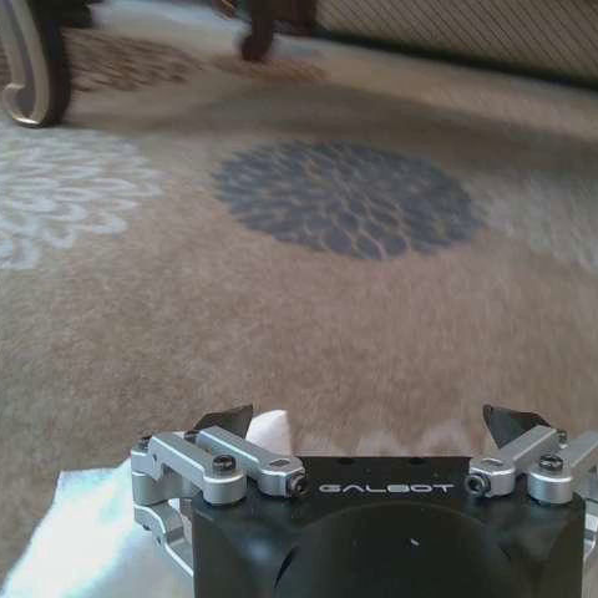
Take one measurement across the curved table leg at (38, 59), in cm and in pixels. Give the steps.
True size ≈ 7.8 cm
Edges: (9, 64), (66, 56)
Apparent size = √((66 - 9)² + (64 - 56)²) = 58 px
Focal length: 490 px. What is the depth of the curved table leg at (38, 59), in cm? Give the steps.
Distance from the camera = focal length × true size / apparent size = 490 × 7.8 / 58 = 65.9 cm
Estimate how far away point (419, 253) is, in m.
0.571
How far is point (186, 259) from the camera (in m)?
0.502
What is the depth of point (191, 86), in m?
1.031
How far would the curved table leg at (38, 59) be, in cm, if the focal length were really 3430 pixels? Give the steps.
Distance from the camera = focal length × true size / apparent size = 3430 × 7.8 / 58 = 461.3 cm
